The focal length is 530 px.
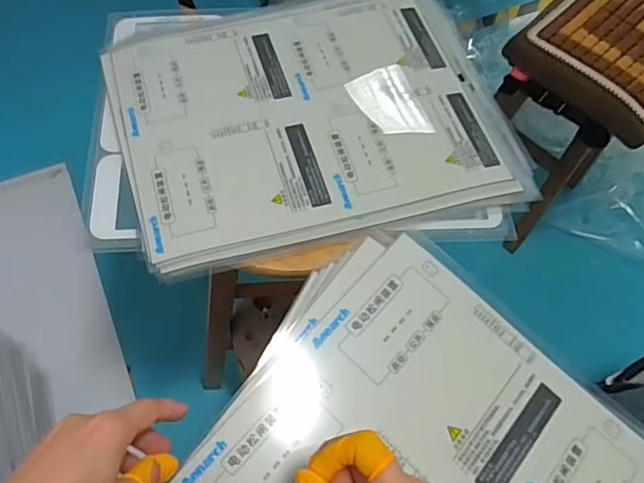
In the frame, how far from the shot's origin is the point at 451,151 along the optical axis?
56.1 cm

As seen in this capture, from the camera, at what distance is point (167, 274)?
18.65 inches

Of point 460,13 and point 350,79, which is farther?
point 460,13

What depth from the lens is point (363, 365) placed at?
415 millimetres

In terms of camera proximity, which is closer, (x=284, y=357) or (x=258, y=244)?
(x=284, y=357)

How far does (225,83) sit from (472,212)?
0.29m

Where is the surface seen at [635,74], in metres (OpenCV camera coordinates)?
(0.451, -0.242, 0.810)

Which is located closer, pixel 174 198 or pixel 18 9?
pixel 174 198

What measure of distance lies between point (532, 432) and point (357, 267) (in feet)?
0.60

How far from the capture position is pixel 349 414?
1.306 feet

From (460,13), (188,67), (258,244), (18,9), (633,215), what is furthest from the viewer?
(18,9)

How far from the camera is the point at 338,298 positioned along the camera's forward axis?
1.421ft

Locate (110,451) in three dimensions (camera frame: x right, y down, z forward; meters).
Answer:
(-0.115, 0.113, 0.279)

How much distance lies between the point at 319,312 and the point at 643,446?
0.881 feet

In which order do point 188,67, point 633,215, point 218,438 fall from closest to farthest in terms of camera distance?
point 218,438
point 188,67
point 633,215

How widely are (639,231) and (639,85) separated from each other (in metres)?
0.57

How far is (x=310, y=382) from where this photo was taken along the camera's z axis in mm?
403

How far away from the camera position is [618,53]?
2.722 ft

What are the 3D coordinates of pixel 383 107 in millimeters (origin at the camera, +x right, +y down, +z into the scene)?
(64, -143, 574)

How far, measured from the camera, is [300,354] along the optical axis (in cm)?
41.1

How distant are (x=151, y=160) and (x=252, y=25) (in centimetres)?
21.9

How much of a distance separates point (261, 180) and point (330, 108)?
12.0 cm

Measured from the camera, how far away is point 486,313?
1.476 feet
